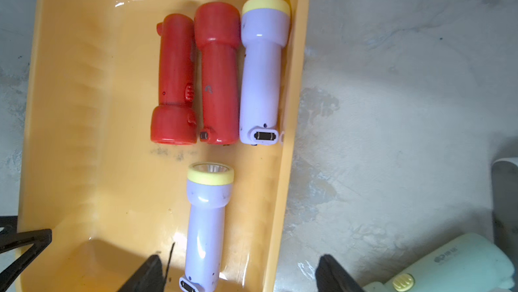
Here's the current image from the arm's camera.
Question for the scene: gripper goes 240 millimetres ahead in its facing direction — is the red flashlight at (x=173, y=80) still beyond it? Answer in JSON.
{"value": false}
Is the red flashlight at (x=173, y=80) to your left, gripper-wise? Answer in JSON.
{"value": true}
